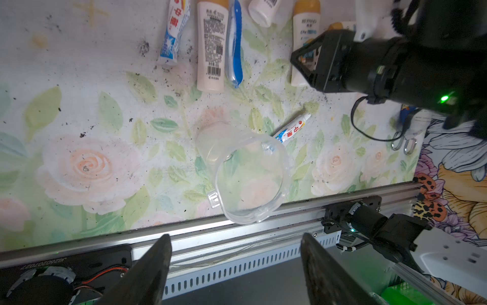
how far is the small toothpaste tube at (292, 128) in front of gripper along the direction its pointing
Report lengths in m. Something like 0.228 m.
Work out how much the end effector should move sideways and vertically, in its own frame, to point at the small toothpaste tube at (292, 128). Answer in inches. You'd move 3.9 in right and 0.9 in down.
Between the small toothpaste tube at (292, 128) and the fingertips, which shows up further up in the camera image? The small toothpaste tube at (292, 128) is further up in the camera image.
